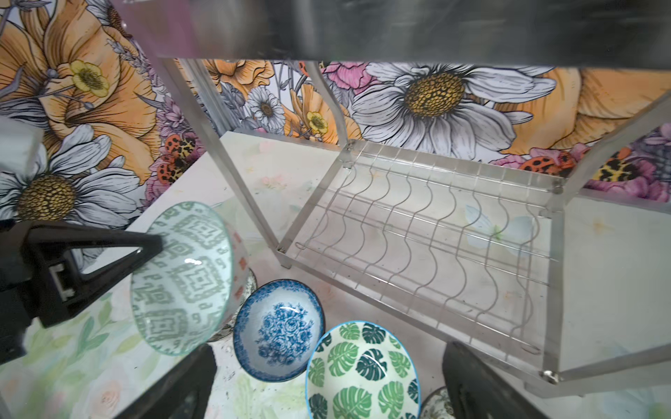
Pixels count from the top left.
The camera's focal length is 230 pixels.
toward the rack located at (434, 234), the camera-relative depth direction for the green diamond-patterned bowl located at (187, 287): farther
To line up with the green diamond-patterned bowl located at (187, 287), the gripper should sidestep left.
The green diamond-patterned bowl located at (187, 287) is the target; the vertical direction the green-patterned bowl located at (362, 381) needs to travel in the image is up.
